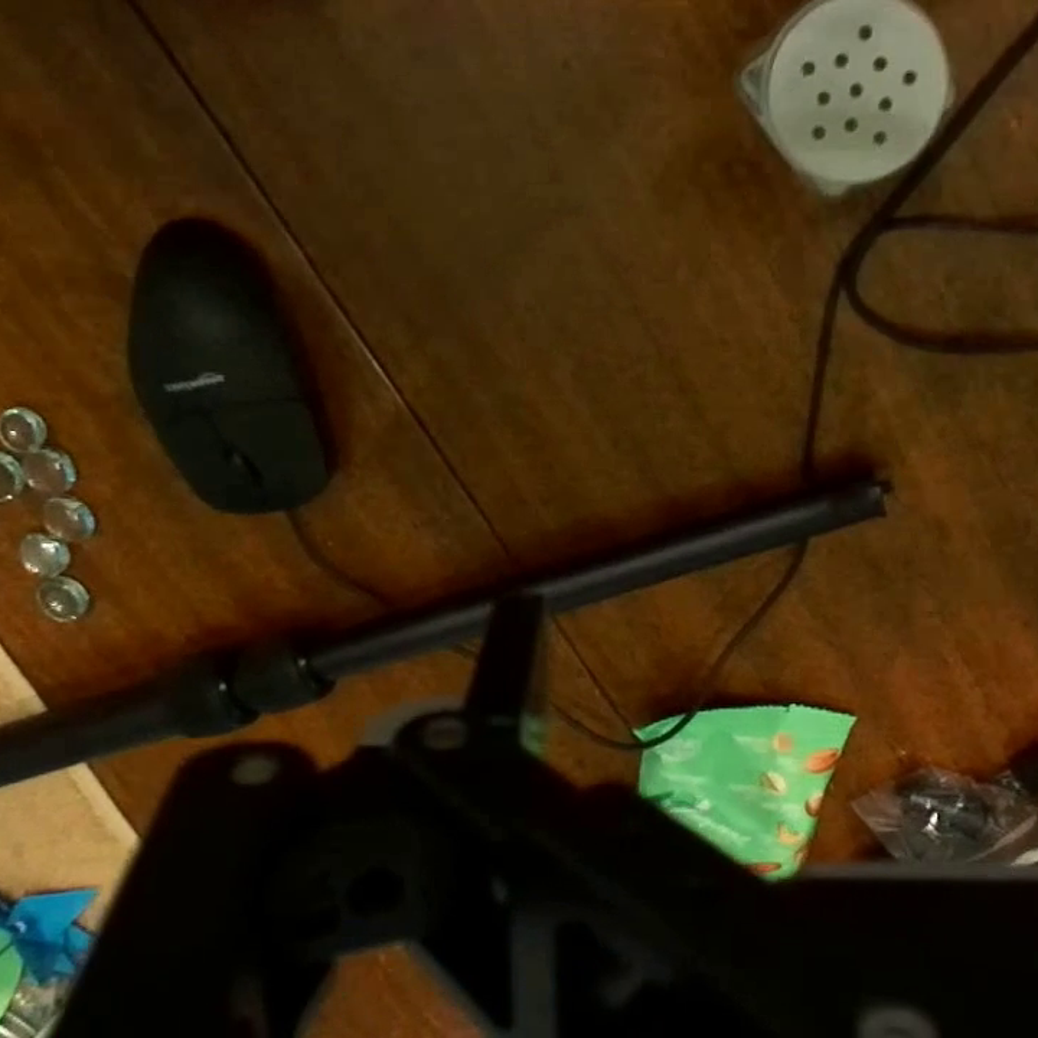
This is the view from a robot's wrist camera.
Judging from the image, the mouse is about 4.1 inches long.
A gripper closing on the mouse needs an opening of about 2.4 inches.
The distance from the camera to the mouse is 14.3 inches.
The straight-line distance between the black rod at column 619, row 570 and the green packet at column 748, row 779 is 4.3 inches.
